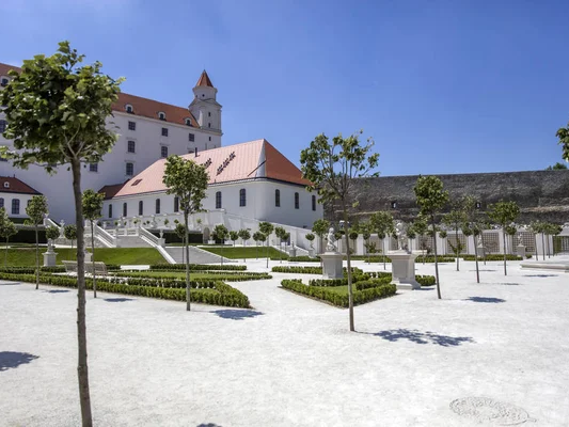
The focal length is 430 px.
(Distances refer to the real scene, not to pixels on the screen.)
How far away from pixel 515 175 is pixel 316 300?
235 ft

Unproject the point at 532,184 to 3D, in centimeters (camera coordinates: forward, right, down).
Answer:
(7283, 4197, -497)

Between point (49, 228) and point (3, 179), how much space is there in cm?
3785

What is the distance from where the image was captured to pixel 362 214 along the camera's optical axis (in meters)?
78.5

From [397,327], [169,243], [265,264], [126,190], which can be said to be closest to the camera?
[397,327]

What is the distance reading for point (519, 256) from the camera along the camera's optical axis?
40.8 m

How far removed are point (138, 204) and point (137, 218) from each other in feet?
16.5

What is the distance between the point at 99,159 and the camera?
528cm

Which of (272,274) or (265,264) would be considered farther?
(265,264)

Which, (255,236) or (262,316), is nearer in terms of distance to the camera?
(262,316)

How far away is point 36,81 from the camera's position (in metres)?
4.50

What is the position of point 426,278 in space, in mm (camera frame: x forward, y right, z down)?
(18981, 6296, 2867)

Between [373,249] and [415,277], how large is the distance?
101ft

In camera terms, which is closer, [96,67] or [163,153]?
[96,67]

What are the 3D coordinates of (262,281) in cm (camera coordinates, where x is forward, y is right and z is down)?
(2098, -111, 335)

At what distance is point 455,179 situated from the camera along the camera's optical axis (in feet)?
251

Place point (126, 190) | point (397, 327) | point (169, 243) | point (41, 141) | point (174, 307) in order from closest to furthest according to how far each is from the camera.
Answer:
point (41, 141)
point (397, 327)
point (174, 307)
point (169, 243)
point (126, 190)

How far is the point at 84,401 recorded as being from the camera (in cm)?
433

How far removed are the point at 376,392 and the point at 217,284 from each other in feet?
37.6

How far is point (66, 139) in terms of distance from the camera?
4.40 m

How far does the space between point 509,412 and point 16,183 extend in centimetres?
6649

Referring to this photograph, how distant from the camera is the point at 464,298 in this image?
46.4 ft

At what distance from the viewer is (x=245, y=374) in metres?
6.44
